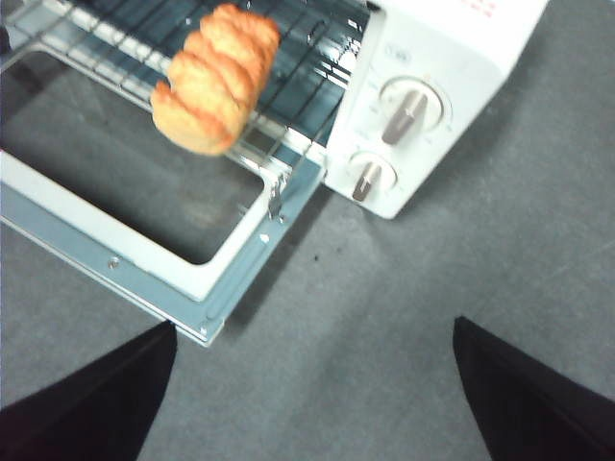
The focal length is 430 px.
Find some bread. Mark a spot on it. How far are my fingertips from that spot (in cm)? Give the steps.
Where the fingertips would meet: at (318, 333), depth ≈ 12.3 cm
Bread: at (216, 78), depth ≈ 27.1 cm
Forward = object depth - fingertip depth = 27.1 - 12.3 = 14.8 cm
Right of the fingertips ≈ -6.2 cm
Down from the fingertips ≈ -12.4 cm
Total distance = sqrt(forward^2 + right^2 + down^2) = sqrt(14.8^2 + (-6.2)^2 + (-12.4)^2) = 20.3 cm
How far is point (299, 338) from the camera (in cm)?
33.9
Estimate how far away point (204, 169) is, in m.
0.384
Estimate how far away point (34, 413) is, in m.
0.076
